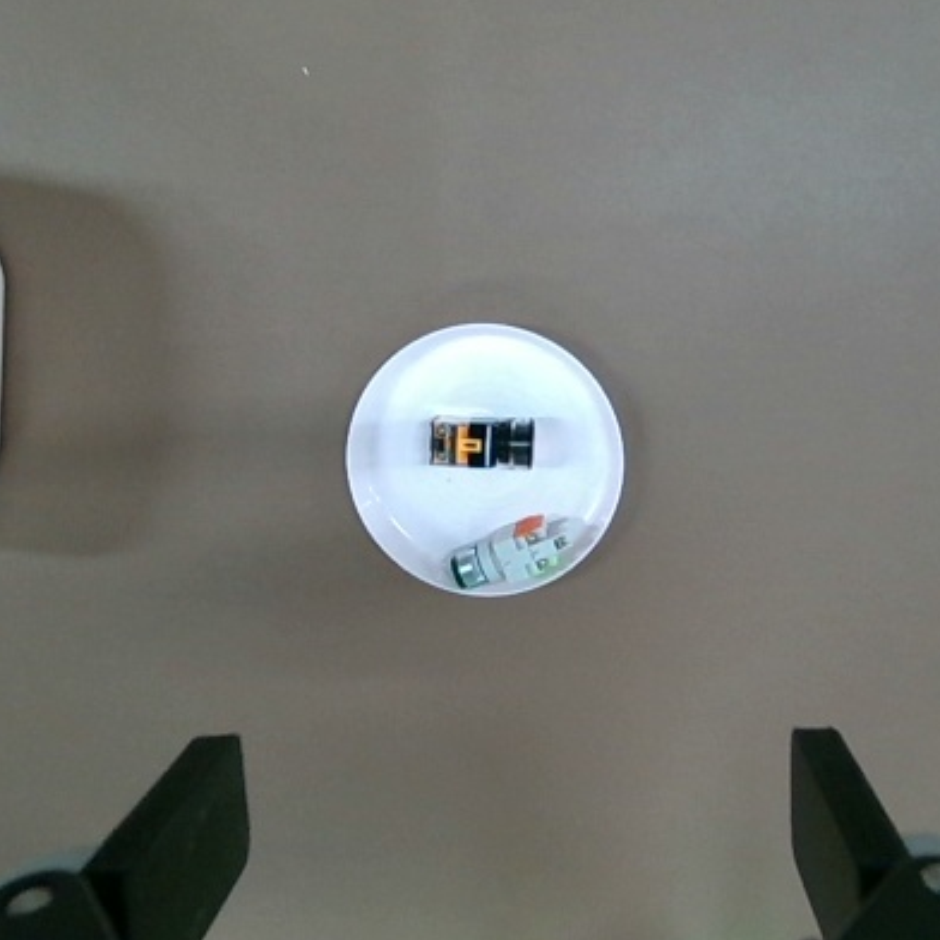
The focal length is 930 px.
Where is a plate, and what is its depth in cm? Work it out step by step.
Pixel: (420, 509)
Edge pixels: (346, 460), (622, 460)
Apparent span = 622 − 346 = 276 px
True span ≈ 18.5 cm
Depth = focal length × true span ÷ apparent span = 930 × 18.5 ÷ 276 = 62.3 cm
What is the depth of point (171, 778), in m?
0.132
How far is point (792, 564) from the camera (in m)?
0.638
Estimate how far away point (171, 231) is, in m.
0.621
